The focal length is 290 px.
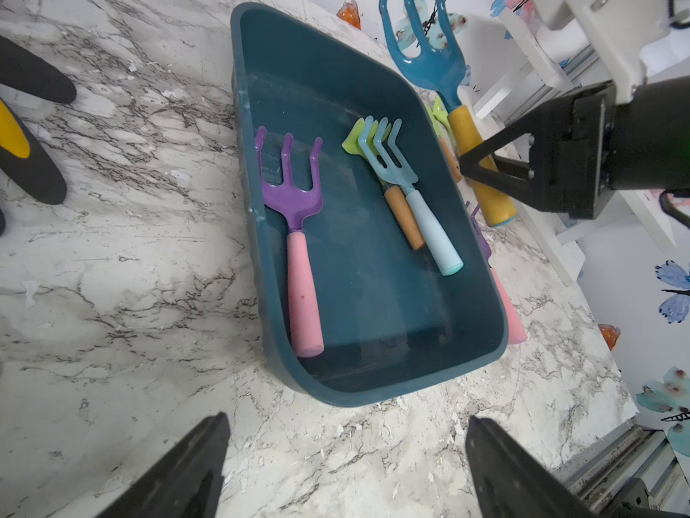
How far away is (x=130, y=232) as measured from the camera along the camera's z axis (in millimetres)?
210

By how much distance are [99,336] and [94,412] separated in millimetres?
41

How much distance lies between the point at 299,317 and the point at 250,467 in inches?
3.84

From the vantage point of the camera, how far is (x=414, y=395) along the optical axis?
281mm

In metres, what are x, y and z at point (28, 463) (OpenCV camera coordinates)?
(-0.159, 0.096, 0.144)

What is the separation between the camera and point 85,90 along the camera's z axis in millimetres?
234

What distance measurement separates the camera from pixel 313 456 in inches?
8.40

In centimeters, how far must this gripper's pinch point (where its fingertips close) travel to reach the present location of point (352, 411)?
16.4

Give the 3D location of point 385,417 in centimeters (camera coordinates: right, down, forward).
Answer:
(3.7, 13.3, 25.7)

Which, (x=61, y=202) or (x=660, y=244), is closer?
(x=61, y=202)

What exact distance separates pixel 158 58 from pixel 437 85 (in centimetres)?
26.4

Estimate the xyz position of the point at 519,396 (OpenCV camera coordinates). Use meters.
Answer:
(0.221, 0.163, 0.364)

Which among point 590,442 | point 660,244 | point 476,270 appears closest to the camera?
point 476,270

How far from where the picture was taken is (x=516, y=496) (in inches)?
2.52

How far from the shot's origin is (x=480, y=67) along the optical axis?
0.70 meters

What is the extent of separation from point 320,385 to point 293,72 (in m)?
0.33

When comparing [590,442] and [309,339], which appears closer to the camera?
[309,339]

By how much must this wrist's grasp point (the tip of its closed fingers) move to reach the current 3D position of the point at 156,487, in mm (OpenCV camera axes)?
(-43, -4, -31)

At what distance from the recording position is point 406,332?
303mm

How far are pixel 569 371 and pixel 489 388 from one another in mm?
209

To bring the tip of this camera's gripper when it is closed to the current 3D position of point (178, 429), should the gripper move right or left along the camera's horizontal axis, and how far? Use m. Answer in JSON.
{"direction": "left", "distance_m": 0.105}

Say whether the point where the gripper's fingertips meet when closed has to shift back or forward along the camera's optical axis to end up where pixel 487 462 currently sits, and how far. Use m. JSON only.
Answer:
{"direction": "back", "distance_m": 0.017}

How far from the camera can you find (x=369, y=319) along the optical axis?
11.24 inches

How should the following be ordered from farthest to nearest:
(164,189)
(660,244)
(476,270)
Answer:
(660,244), (476,270), (164,189)

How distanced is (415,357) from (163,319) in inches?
8.48

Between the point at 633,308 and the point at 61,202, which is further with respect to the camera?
the point at 633,308

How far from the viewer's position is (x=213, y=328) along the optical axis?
0.21m
